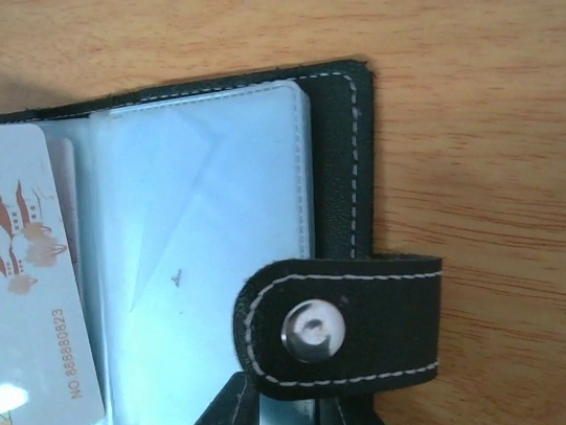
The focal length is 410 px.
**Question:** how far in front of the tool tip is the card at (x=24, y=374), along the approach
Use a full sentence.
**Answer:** Counting only the direction the gripper points, the card at (x=24, y=374) is ahead of the jaw tips by 1.5 cm.

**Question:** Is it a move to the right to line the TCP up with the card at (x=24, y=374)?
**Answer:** No

